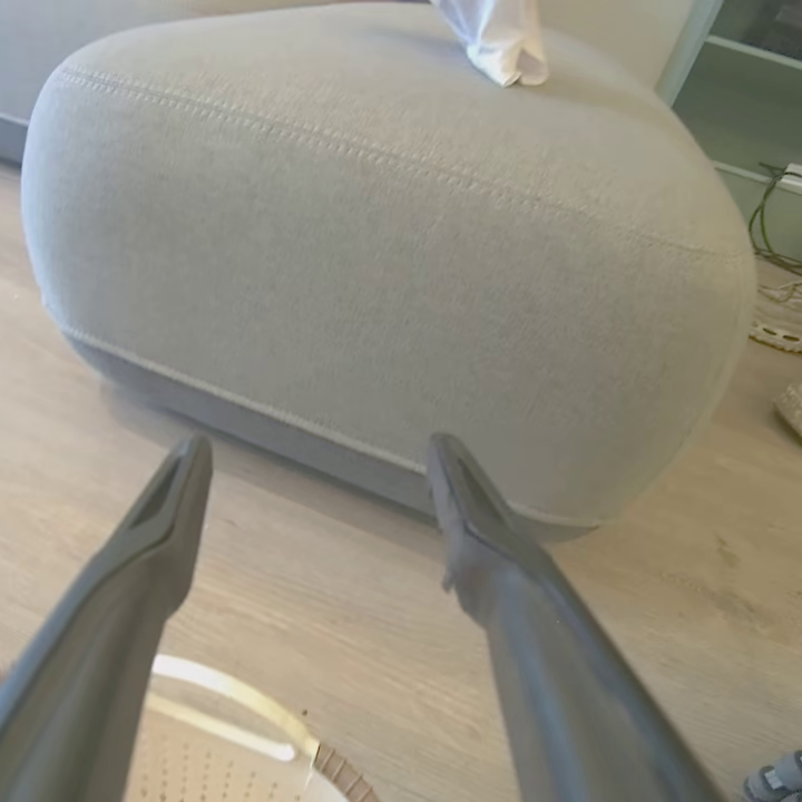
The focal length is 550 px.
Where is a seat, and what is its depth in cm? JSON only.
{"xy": [382, 255], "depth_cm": 37.4}
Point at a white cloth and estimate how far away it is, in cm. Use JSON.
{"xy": [500, 45], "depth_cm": 40.7}
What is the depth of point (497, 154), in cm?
35.2
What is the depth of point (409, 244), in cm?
36.5
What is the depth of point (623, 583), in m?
0.553
